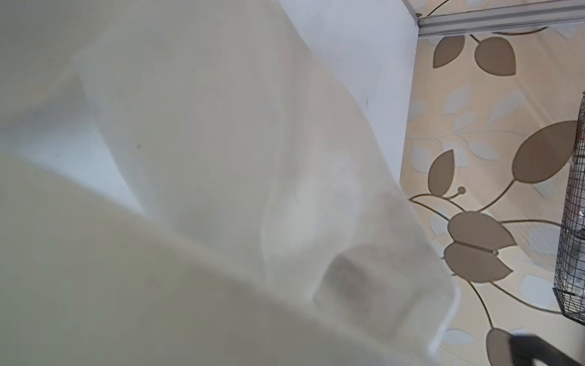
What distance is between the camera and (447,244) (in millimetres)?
655

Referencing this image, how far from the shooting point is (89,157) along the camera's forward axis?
0.552 feet

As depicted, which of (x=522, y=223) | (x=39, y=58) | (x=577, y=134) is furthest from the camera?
(x=522, y=223)

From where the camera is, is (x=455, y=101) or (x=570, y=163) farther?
(x=455, y=101)

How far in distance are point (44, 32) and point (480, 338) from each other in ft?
2.706

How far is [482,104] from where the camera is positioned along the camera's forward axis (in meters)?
0.589

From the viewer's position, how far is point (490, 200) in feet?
1.947

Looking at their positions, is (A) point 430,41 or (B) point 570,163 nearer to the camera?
(B) point 570,163

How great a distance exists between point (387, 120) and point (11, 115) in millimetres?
492

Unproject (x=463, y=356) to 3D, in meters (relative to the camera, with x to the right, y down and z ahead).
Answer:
(0.398, 0.374, 0.650)

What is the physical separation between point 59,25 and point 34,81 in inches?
1.18

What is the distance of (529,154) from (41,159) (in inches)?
28.69

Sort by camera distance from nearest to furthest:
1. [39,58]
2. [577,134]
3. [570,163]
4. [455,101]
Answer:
[39,58]
[577,134]
[570,163]
[455,101]

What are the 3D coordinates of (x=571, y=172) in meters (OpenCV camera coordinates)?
(0.507, -0.018, 0.471)

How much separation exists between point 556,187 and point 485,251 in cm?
18.4

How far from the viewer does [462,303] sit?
64.2 centimetres

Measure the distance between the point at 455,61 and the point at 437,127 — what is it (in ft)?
0.488

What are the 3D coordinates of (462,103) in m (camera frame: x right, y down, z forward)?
(0.394, -0.174, 0.614)

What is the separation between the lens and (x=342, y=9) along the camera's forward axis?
0.346 metres

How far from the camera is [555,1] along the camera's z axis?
475 mm

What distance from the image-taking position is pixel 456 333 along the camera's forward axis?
0.655 m

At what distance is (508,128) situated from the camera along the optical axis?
562 millimetres

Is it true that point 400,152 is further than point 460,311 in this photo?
No
